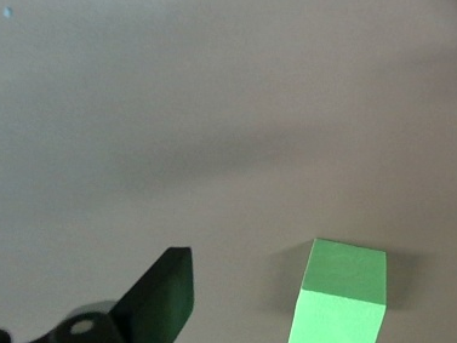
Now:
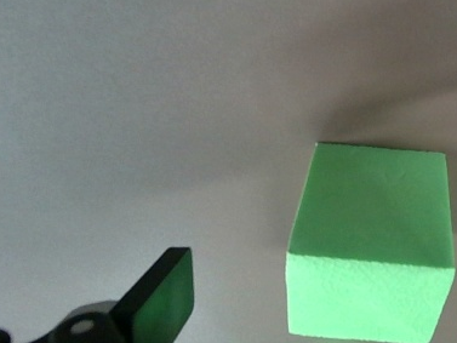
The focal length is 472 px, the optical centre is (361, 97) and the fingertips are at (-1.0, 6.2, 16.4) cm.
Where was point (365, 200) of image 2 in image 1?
[341, 269]
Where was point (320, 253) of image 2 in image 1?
[317, 290]
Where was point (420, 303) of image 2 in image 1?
[365, 330]
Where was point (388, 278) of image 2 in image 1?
[350, 309]
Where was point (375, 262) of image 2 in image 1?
[345, 298]
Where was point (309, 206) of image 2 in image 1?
[312, 269]
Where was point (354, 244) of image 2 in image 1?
[335, 288]
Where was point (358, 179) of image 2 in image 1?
[338, 258]
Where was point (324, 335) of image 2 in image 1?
out of view
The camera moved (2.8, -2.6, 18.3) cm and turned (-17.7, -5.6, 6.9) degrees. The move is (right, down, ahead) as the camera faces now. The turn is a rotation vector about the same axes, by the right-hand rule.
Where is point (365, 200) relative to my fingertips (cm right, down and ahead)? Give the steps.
Same point in image 1: (341, 269)
Lens distortion: small
Without the rotation = (341, 269) rotated by (17.7, 5.6, -6.9) degrees = (398, 115)
Parallax in y = 115 - 200 = -85 px
Pixels from centre = 115 - 97 = 18 px
Depth = (focal length * move down - pixels from centre * move ahead) / parallax = (472 * (-2.6) - 18 * 18.3) / (-85) = (-1227.2 - 329.4) / (-85) = -1556.6 / (-85) = 18.3 cm
Right of the camera = (x - centre x) * depth / focal length = (365 - 361) * 18.3 / 472 = 0.2 cm
Down from the camera = (y - centre y) * depth / focal length = (200 - 97) * 18.3 / 472 = 4.0 cm
From the fingertips = (right, down, depth) - fingertips = (0.2, 4.0, 18.3) - (-1.0, 6.2, 16.4) = (1.2, -2.2, 1.9) cm
If I closed now, would that point be between the fingertips? no
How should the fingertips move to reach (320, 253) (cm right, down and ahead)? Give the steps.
Same point in image 1: (317, 290)
Lens distortion: small
Without the rotation = (317, 290) rotated by (17.7, 5.6, -6.9) degrees = (378, 135)
Parallax in y = 135 - 253 = -118 px
Pixels from centre = 135 - 97 = 38 px
Depth = (focal length * move down - pixels from centre * move ahead) / parallax = (472 * (-2.6) - 38 * 18.3) / (-118) = (-1227.2 - 695.4) / (-118) = -1922.6 / (-118) = 16.3 cm
Right of the camera = (x - centre x) * depth / focal length = (320 - 361) * 16.3 / 472 = -1.4 cm
Down from the camera = (y - centre y) * depth / focal length = (253 - 97) * 16.3 / 472 = 5.4 cm
From the fingertips = (right, down, depth) - fingertips = (-1.4, 5.4, 16.3) - (-1.0, 6.2, 16.4) = (-0.4, -0.8, -0.1) cm
If I closed now, would that point be between the fingertips? yes
